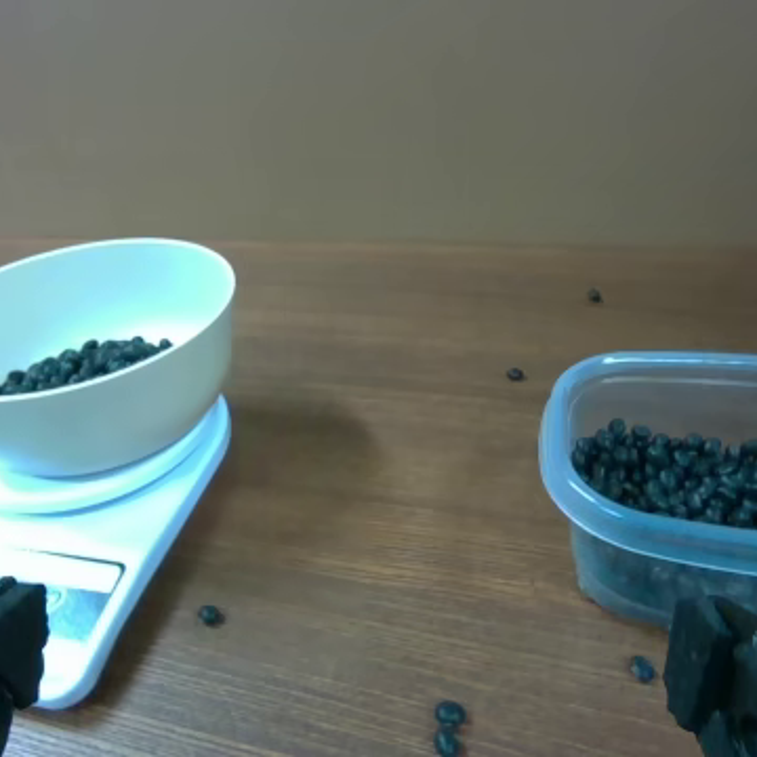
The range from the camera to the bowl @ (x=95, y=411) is 0.295 metres.
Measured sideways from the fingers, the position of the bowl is 0.115 metres to the left.
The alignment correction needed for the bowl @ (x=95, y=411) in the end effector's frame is 0.115 metres to the left and 0.065 metres down.
